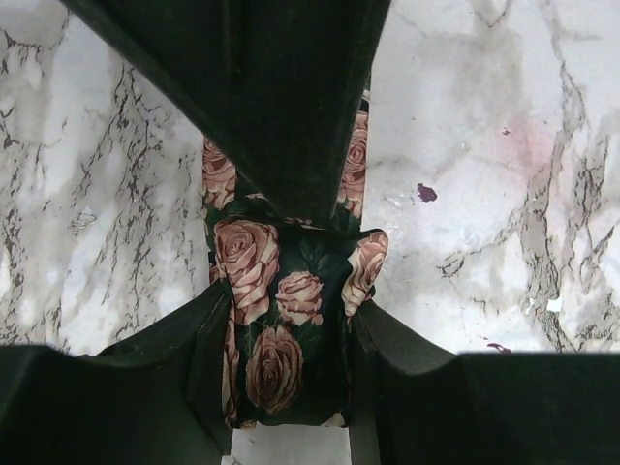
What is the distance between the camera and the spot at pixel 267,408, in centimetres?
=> Estimated at 10.1 cm.
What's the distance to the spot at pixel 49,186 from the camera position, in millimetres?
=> Estimated at 148 mm.
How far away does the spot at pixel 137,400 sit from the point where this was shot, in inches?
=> Looks like 2.2 in.
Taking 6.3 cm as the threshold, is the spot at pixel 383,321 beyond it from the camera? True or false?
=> true
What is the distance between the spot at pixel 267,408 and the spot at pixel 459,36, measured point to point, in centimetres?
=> Around 17.9 cm.
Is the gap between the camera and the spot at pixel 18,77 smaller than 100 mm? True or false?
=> false
